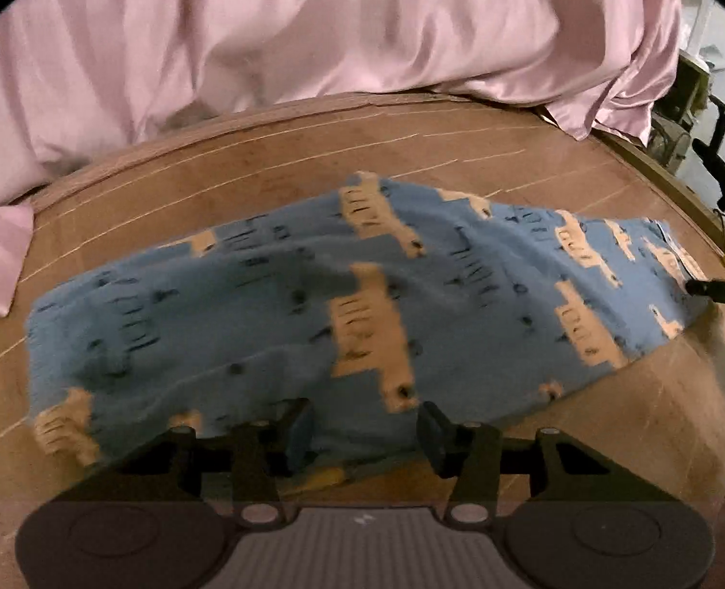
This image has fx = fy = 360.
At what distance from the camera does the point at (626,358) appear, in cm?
20.9 cm.
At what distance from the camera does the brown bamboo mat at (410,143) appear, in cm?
36.8 cm.
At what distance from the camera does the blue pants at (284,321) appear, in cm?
18.3 cm.
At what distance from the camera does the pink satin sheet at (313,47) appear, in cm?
35.8 cm.
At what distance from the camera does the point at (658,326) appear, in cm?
23.7 cm.
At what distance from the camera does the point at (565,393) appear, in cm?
18.4 cm.
